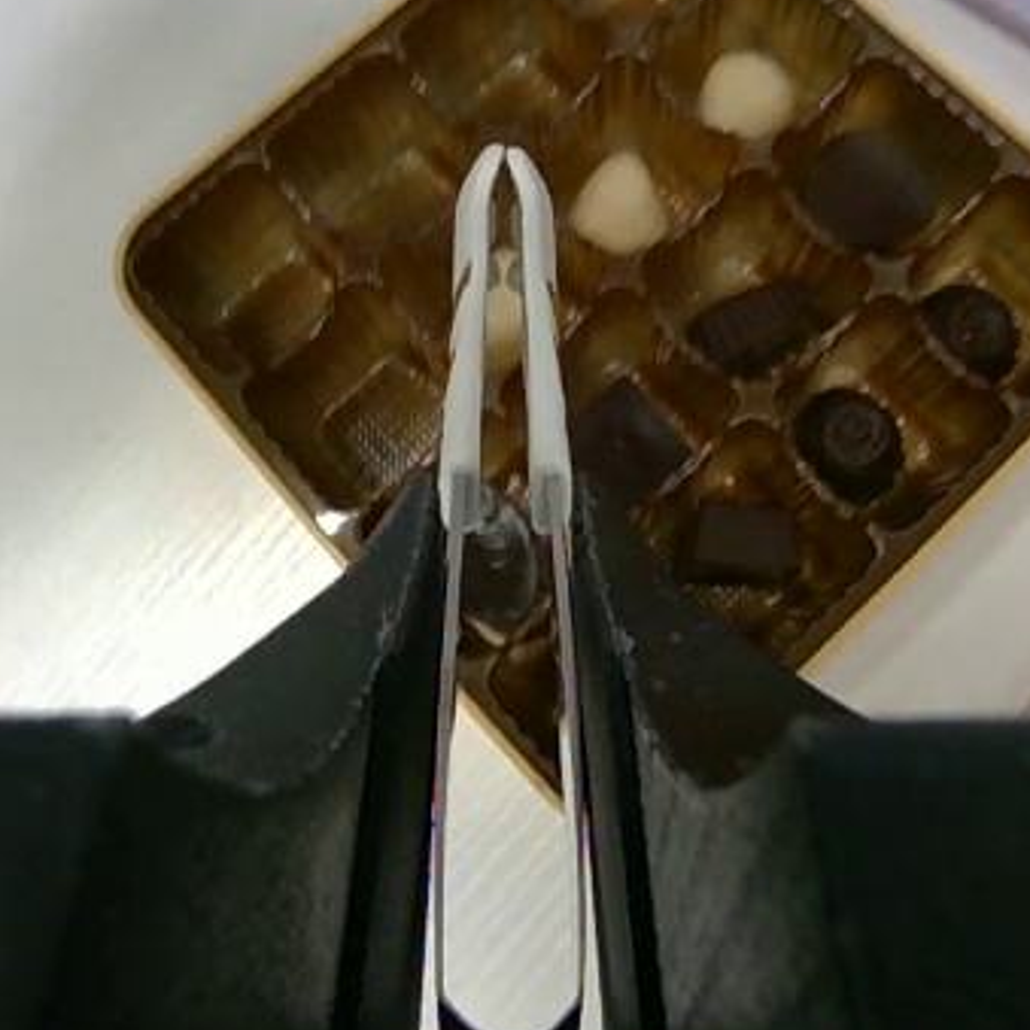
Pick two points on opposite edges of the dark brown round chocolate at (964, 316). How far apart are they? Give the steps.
Physical size ≈ 2.3 cm
Edges: (938, 293), (1013, 360)
Apparent size = √((1013 - 938)² + (360 - 293)²) = 101 px
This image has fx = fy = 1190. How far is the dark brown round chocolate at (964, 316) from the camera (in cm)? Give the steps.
Depth = focal length · physical size / apparent size = 1190 · 2.3 / 101 = 27.1 cm
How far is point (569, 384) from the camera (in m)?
0.29
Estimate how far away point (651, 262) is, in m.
0.30
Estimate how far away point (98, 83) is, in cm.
35.6
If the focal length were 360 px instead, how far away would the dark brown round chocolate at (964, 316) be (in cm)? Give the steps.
Depth = focal length · physical size / apparent size = 360 · 2.3 / 101 = 8.2 cm
